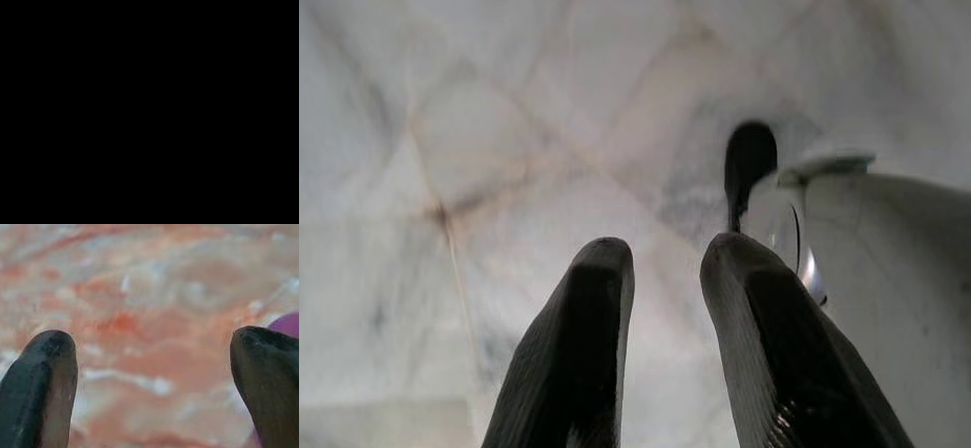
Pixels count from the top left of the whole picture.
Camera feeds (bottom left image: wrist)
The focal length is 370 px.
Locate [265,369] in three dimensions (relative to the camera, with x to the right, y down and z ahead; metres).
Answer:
(0.026, 0.007, 0.086)

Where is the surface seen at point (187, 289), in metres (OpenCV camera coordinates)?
(0.038, -0.048, 0.383)

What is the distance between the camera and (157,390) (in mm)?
288

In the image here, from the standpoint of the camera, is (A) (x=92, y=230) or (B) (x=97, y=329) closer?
(B) (x=97, y=329)

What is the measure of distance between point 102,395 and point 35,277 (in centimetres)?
19.4

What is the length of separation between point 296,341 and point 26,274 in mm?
383

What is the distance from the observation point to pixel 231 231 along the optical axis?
1.559 feet

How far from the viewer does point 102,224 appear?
20.01 inches

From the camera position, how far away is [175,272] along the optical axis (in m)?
0.409

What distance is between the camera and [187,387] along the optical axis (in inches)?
11.37

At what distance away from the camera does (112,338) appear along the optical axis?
0.333m

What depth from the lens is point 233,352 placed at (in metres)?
0.109

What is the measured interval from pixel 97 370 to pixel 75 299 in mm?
104

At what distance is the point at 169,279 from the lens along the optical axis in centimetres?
39.9

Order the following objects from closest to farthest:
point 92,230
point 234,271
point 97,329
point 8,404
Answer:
point 8,404, point 97,329, point 234,271, point 92,230

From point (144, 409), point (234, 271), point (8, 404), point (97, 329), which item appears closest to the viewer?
point (8, 404)

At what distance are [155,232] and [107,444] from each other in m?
0.310

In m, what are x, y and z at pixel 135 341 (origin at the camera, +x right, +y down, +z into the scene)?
(-0.013, 0.005, 0.328)

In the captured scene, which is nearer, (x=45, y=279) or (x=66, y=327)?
(x=66, y=327)

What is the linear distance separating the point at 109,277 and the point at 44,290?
0.073 metres

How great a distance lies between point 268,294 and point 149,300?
4.56 inches

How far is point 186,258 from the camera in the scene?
1.411 feet

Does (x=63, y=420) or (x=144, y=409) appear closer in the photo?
(x=63, y=420)
